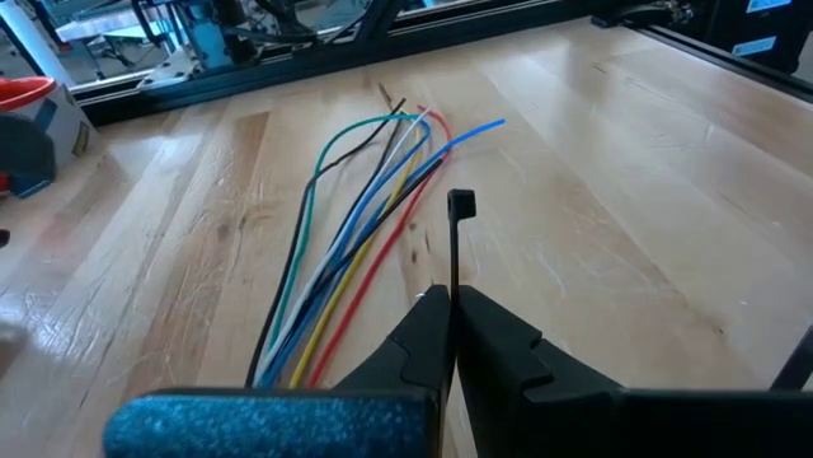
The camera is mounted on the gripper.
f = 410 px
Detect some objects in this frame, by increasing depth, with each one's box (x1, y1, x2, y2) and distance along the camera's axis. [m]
- blue wire: [259, 120, 506, 387]; 0.146 m
- red wire: [307, 111, 452, 388]; 0.147 m
- yellow wire: [288, 130, 420, 388]; 0.164 m

